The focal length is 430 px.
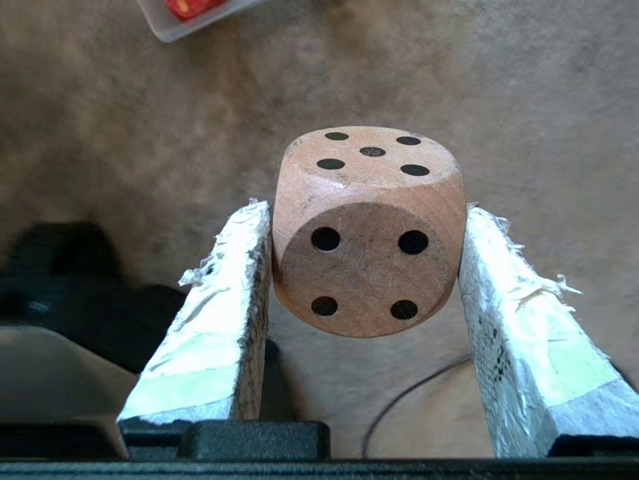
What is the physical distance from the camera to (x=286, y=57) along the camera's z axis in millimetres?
466

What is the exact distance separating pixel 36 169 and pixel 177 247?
0.635ft

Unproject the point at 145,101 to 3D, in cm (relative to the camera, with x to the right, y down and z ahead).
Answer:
(-20.0, -15.9, 49.2)

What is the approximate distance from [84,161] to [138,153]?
71 mm

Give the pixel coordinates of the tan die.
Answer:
(367, 229)

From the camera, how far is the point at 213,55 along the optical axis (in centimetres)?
47.0

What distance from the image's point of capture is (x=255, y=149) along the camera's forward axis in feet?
1.658

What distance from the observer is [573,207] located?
513 mm

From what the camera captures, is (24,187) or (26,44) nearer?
(26,44)

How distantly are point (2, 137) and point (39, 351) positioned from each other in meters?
0.342

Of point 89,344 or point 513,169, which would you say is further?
point 513,169

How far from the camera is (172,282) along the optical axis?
579 mm

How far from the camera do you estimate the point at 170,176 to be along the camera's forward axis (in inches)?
20.63

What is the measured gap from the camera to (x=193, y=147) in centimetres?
50.9

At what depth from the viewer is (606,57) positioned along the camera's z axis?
1.477 ft

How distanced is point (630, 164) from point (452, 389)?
374mm

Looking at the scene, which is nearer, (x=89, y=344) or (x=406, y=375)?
(x=89, y=344)

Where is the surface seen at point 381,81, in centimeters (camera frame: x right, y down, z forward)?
(6.7, -17.4, 47.0)
